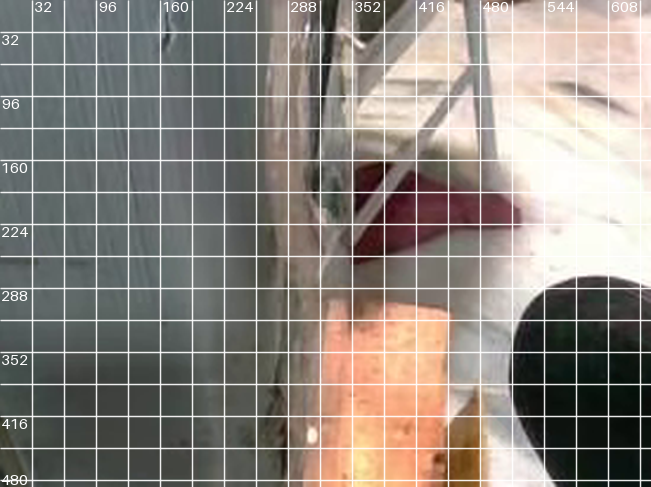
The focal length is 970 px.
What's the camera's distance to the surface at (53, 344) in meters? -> 0.087
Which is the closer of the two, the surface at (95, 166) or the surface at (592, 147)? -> surface at (95, 166)
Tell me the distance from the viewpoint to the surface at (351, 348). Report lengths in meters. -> 0.771
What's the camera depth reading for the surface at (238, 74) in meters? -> 0.072
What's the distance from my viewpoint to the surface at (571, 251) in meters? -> 1.110
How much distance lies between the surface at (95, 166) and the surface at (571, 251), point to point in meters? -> 1.075
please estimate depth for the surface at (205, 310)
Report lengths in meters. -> 0.085
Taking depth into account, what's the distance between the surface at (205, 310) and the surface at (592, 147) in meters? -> 1.213
